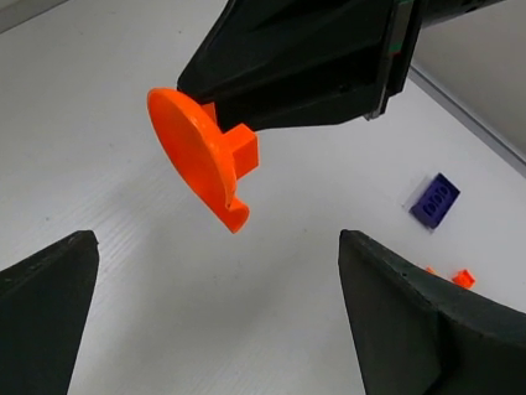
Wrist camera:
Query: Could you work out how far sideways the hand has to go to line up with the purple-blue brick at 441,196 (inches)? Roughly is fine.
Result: 9 inches right.
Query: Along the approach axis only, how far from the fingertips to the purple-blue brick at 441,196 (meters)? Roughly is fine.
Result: 0.23 meters.
